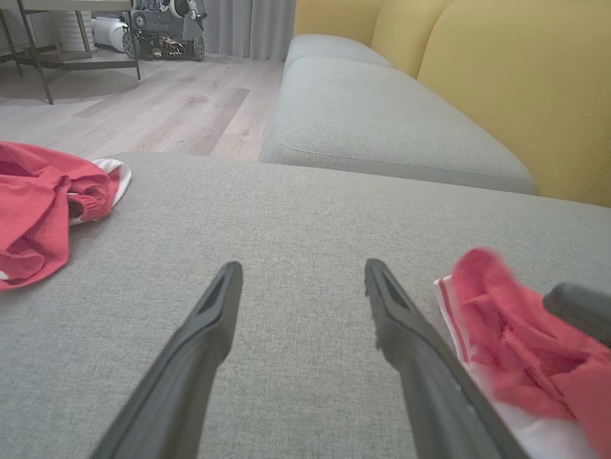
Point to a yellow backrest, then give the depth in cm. <562, 95>, 63.8 cm
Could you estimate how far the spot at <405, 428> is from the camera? ~15.9 cm
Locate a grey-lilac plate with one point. Not in the image
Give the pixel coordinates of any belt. Not found
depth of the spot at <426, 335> ~7.4 cm
